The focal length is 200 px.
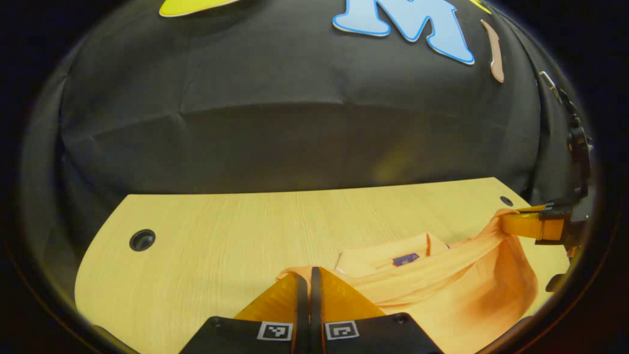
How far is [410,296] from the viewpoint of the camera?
16.5cm

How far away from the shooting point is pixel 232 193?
36.5 centimetres

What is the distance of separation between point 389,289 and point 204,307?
216mm

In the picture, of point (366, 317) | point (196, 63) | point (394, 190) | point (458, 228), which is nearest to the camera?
point (366, 317)

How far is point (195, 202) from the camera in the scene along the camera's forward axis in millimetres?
325

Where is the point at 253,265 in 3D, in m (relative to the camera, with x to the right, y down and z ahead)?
(-0.079, 0.130, 0.217)

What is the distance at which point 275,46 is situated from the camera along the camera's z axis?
0.803ft

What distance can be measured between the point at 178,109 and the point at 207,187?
0.614 feet

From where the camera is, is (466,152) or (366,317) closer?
(366,317)

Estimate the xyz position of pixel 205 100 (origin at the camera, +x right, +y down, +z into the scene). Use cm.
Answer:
(-18.6, -15.2, 27.0)

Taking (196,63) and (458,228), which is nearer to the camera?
(196,63)

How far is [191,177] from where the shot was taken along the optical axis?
33.5 cm

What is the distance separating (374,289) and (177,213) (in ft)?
1.143

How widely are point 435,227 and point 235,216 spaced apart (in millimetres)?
357

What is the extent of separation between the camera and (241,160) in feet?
1.103

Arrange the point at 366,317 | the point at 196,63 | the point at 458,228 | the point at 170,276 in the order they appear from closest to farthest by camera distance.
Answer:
the point at 366,317
the point at 170,276
the point at 196,63
the point at 458,228

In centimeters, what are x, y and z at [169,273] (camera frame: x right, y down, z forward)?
(-19.3, 14.7, 17.3)

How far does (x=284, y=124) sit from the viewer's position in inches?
12.52

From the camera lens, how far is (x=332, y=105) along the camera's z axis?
1.031 ft

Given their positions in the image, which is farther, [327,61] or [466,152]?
[466,152]

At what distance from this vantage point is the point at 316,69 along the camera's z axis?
0.911ft

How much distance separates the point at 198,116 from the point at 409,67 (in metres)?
0.412

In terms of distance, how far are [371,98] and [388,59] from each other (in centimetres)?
10.4
